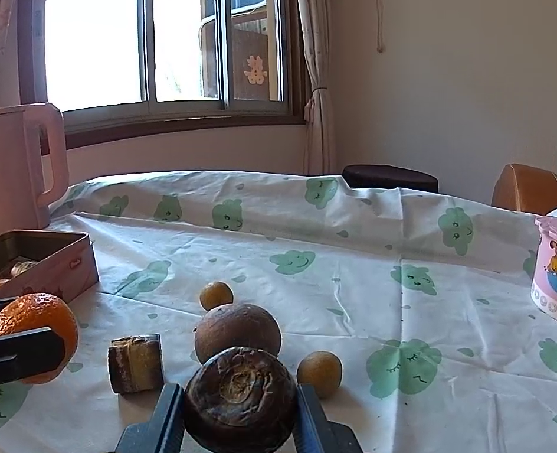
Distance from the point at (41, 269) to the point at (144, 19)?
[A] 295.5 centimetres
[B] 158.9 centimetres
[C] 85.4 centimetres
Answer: [B]
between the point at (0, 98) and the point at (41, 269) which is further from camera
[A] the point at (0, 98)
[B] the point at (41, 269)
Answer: [A]
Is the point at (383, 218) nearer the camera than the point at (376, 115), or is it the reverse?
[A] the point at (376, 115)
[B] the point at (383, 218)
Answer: [B]
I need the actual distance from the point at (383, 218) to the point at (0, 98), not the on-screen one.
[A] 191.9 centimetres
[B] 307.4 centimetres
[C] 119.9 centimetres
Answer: [C]
